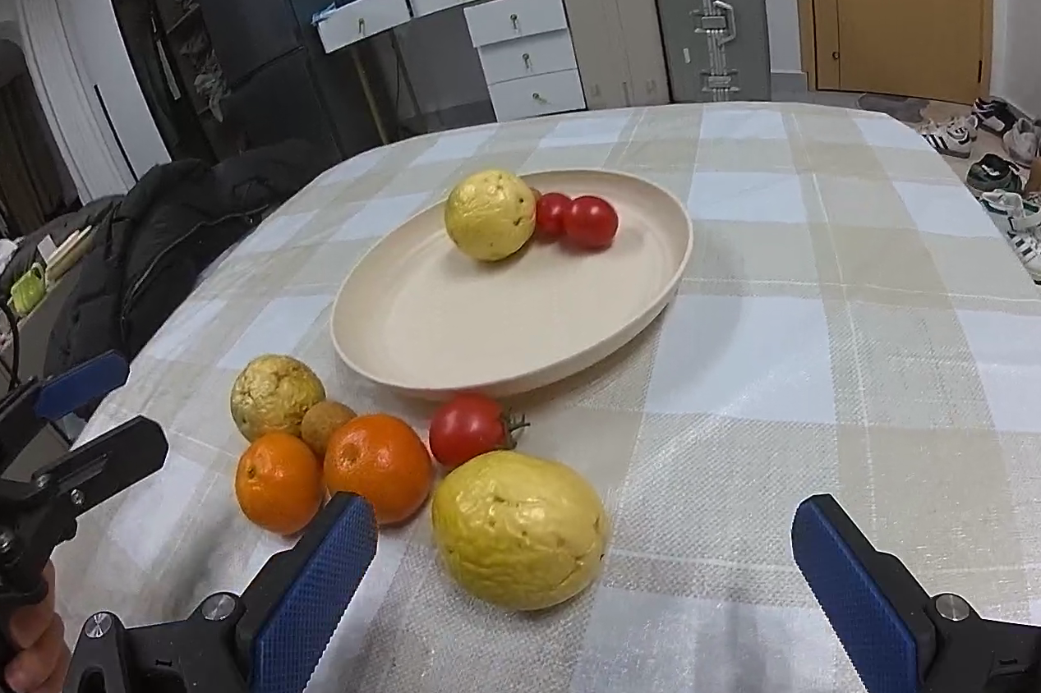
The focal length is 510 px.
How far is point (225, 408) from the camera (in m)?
0.265
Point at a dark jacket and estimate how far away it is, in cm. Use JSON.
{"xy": [189, 209], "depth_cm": 67.6}
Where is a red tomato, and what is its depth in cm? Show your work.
Position in the image: (591, 221)
Edges: (565, 218), (617, 227)
Size in the image = √((617 - 565)² + (227 - 218)²) = 53 px
Real size ≈ 3.1 cm
Distance = focal length · real size / size in the image = 510 · 3.1 / 53 = 29.8 cm
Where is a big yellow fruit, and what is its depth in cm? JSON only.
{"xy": [522, 529], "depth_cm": 13.2}
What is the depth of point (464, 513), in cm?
13.7
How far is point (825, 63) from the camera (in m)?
2.343
